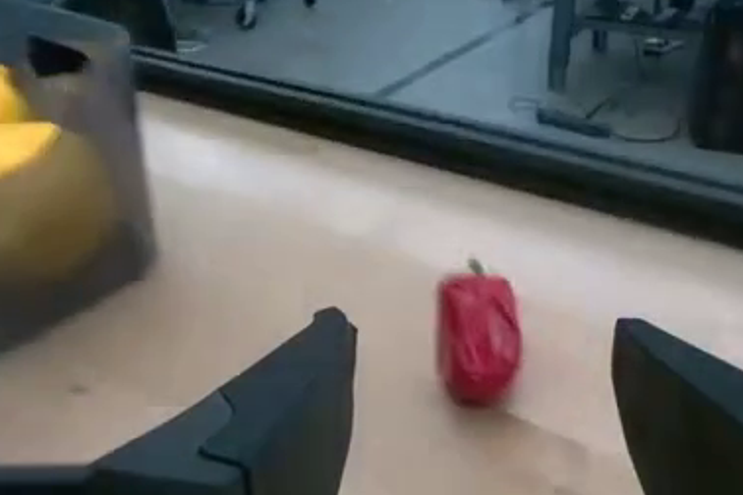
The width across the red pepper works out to 0.023m.
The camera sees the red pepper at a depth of 0.179m.
